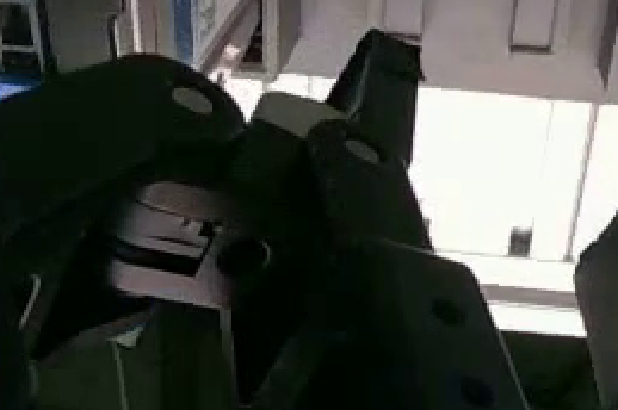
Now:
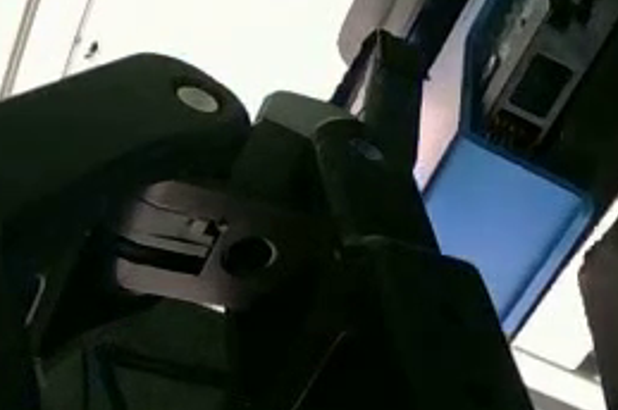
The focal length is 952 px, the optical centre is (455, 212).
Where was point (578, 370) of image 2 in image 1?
[510, 252]
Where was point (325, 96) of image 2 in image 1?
hidden
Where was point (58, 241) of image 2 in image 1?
on the gripper
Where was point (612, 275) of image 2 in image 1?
on the gripper
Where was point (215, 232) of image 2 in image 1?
on the gripper
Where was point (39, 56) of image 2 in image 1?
out of view
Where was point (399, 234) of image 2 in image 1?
on the gripper
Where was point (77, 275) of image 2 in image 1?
on the gripper
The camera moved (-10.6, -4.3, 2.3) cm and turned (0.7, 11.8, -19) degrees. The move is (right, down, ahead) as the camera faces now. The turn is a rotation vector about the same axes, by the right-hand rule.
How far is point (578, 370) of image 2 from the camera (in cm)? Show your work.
Same point in image 1: (510, 252)
Lens distortion: small
Without the rotation = (510, 252) rotated by (-0.7, -11.8, 19) degrees = (298, 247)
Disparity in x = 298 - 578 = -280 px
Pixels from centre = 298 - 455 = -157 px
Depth = (focal length * move right - pixels from centre * move ahead) / disparity = (952 * (-10.6) - (-157) * 2.3) / (-280) = (-10091.2 - (-361.1)) / (-280) = -9730.1 / (-280) = 34.8 cm
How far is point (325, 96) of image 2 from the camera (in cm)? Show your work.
Same point in image 1: hidden, so can't triangulate
Depth by eye: about 29.4 cm
